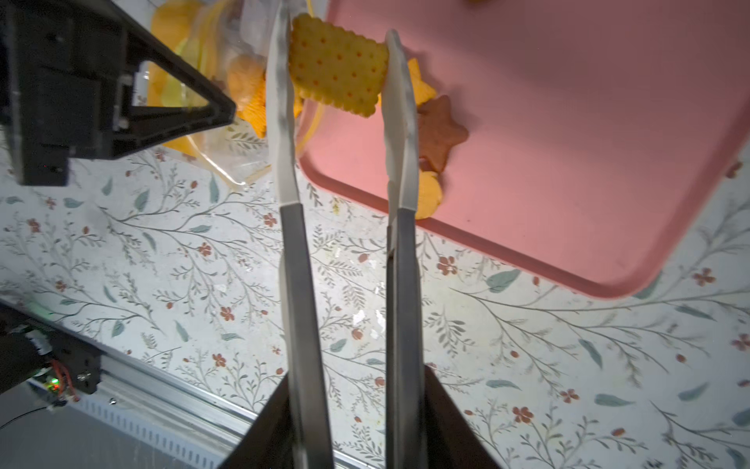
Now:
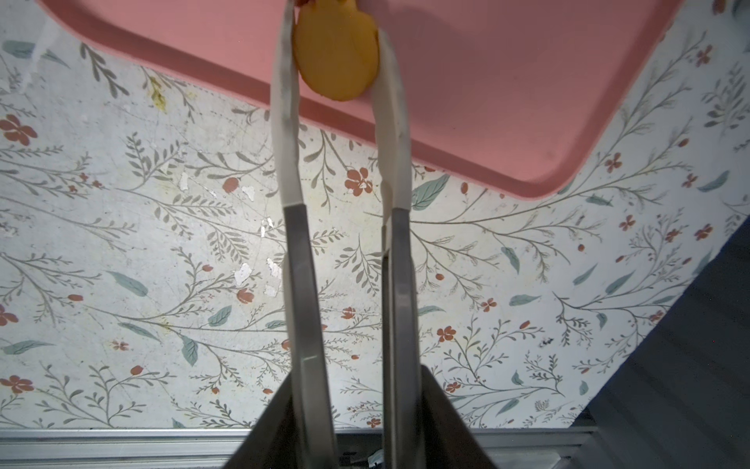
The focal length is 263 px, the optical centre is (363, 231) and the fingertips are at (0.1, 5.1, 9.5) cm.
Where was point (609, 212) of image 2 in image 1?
[711, 325]
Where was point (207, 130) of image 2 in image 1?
[356, 225]
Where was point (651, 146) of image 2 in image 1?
out of view
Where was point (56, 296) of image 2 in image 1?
[256, 309]
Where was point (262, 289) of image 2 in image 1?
[369, 332]
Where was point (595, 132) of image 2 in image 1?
[664, 249]
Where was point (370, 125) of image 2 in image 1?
[457, 229]
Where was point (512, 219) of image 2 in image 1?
[588, 314]
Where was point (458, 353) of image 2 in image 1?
[536, 441]
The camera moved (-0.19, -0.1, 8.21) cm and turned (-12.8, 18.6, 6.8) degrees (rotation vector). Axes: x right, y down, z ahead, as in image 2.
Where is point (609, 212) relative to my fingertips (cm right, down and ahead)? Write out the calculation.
Same point in image 1: (711, 325)
Lens distortion: small
With the camera's turn undone = (711, 325) rotated by (12.8, -18.6, -6.8) degrees = (540, 221)
Disparity in x = 540 - 609 = -69 px
Pixels from centre = 540 - 363 = 177 px
Depth = (focal length * move right - pixels from centre * move ahead) / disparity = (263 * (-0.19) - 177 * 8.21) / (-69) = (-49.97 - 1453.17) / (-69) = -1503.14 / (-69) = 21.8 cm
Right of the camera = (x - centre x) * depth / focal length = (609 - 363) * 21.8 / 263 = 20.4 cm
Down from the camera = (y - centre y) * depth / focal length = (212 - 231) * 21.8 / 263 = -1.6 cm
From the fingertips = (right, down, depth) - fingertips = (20.4, -1.6, 21.8) - (0.1, 5.1, 9.5) = (20.3, -6.7, 12.3) cm
Between the fingers? no
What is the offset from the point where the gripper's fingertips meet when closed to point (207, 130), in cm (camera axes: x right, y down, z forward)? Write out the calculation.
Same point in image 1: (356, 225)
Lens distortion: small
With the camera's turn undone = (356, 225) rotated by (12.8, -18.6, -6.8) degrees = (260, 169)
Disparity in x = 260 - 207 = 53 px
Pixels from centre = 260 - 363 = -103 px
Depth = (focal length * move right - pixels from centre * move ahead) / disparity = (263 * (-0.19) - (-103) * 8.21) / 53 = (-49.97 - (-845.63)) / 53 = 795.66 / 53 = 15.0 cm
Right of the camera: about -8.9 cm
Down from the camera: about -5.3 cm
From the fingertips = (right, down, depth) - fingertips = (-8.9, -5.3, 15.0) - (0.1, 5.1, 9.5) = (-9.0, -10.4, 5.5) cm
Between the fingers? no
